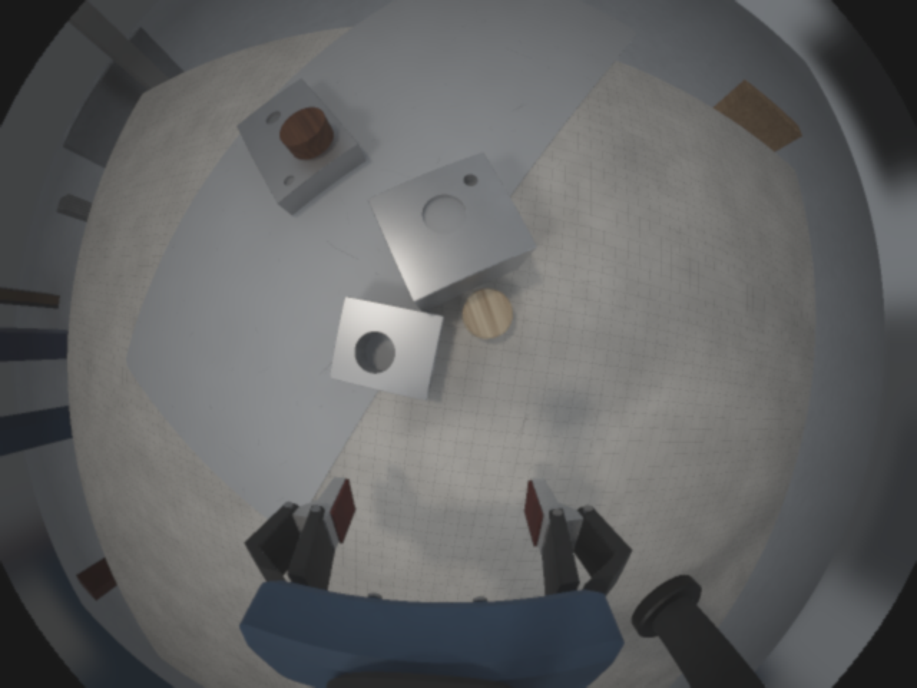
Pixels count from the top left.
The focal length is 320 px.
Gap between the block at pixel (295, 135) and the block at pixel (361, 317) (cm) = 9.4 cm
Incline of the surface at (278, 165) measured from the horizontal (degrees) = 0°
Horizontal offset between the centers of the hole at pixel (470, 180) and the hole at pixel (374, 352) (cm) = 11.3 cm
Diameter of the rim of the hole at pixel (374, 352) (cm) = 2.6 cm
